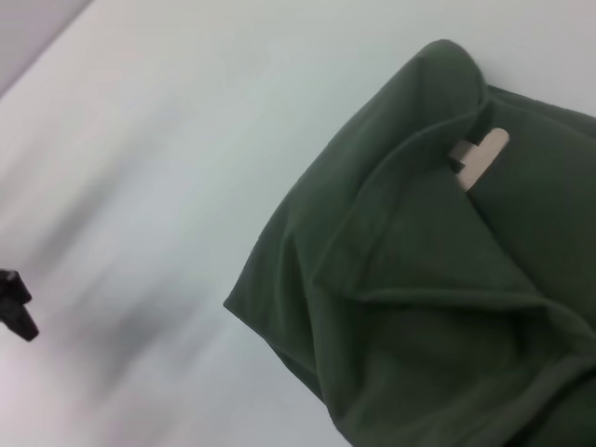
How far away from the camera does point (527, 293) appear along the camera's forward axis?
0.267 meters

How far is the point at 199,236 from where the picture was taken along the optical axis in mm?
435

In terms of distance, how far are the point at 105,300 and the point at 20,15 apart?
42.3 cm

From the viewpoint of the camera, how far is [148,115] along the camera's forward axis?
54.9 centimetres

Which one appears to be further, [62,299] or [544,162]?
[62,299]

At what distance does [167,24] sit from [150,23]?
1.11 inches

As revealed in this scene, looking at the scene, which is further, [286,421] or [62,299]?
[62,299]

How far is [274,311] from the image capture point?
321 mm

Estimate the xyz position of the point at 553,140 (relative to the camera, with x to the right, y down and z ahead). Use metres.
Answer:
(0.140, -0.048, 0.319)

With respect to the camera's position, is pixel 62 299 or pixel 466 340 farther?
pixel 62 299

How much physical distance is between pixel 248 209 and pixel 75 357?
174 mm

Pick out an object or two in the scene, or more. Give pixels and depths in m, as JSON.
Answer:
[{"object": "shirt", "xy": [419, 280], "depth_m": 0.272}]

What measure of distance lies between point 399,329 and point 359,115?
148mm

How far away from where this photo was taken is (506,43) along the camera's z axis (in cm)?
39.1

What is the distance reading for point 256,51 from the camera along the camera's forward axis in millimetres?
518

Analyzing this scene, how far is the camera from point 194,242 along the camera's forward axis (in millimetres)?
435

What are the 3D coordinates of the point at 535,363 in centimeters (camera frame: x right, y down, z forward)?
(10.4, 6.2, 25.5)

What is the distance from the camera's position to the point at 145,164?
514 millimetres
